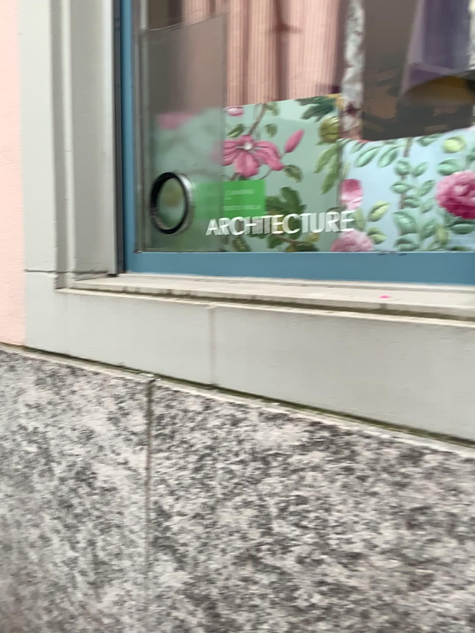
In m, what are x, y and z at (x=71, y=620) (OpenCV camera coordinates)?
(-0.34, 0.63, 1.23)

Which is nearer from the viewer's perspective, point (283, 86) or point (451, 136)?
point (451, 136)

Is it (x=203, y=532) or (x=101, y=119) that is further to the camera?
(x=101, y=119)

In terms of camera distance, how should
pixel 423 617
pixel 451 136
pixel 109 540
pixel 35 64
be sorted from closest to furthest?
pixel 423 617 < pixel 451 136 < pixel 109 540 < pixel 35 64

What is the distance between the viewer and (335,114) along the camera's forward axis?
3.87 ft

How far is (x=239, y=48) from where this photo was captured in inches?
57.7

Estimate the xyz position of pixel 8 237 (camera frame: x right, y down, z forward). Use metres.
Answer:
(-0.53, -0.18, 1.36)

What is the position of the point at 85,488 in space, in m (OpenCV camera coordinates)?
(-0.30, 0.34, 1.18)

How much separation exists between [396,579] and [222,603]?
342 mm

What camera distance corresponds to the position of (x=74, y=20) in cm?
124

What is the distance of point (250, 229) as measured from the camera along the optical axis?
120 cm

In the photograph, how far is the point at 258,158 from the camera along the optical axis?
1.27 meters

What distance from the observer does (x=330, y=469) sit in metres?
0.80

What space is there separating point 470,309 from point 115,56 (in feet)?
3.27

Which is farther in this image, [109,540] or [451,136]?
[109,540]

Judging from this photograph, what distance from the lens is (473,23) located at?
34.0 inches

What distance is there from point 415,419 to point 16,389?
3.09 feet

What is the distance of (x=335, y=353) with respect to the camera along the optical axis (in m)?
0.80

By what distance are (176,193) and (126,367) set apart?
444mm

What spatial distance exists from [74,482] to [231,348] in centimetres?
51

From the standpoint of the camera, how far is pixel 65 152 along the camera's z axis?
125 centimetres

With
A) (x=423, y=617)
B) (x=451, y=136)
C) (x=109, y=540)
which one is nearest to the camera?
(x=423, y=617)

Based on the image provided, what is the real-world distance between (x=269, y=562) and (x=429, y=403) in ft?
1.16
